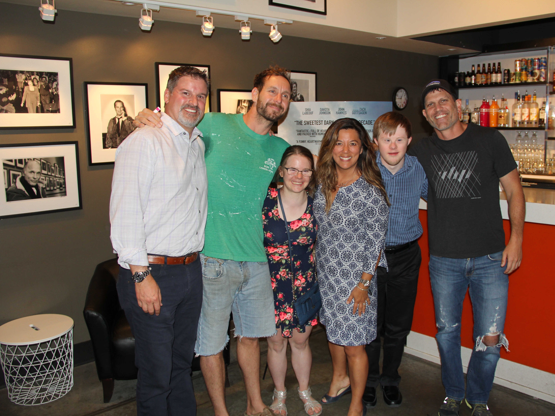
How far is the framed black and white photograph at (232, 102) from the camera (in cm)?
421.1
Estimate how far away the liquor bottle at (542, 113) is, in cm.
577.0
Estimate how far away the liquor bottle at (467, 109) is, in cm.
628.1
